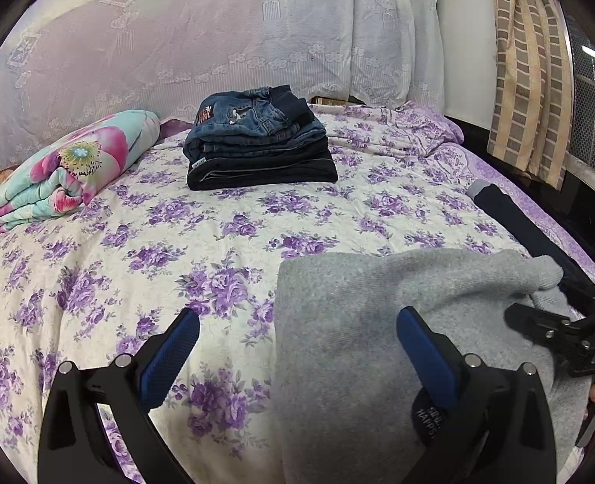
**quick check: the spot at pixel column 451, row 102 or the spot at pixel column 253, row 420 closer to cam?**
The spot at pixel column 253, row 420

**How far does the camera sit from the spot at pixel column 473, row 264? (Unit: inches)**
4.6 inches

**Range to the spot at pixel column 421, row 231? (Unit: inches)**
10.9 inches

**From the viewpoint of this shot, is the spot at pixel column 438, row 235 under 20 inches away? Yes or no?**
Yes

**How far does the camera sit from the spot at pixel column 165, row 272? (Unit: inches)**
7.9 inches

**Not the pixel distance, the real one: how far is the spot at pixel column 473, row 264 from the spot at pixel column 253, row 420? (Unit: inches)**
6.2 inches

**In this picture, how far from the camera is the spot at pixel column 238, row 43? (Unit: inches)**
19.2 inches

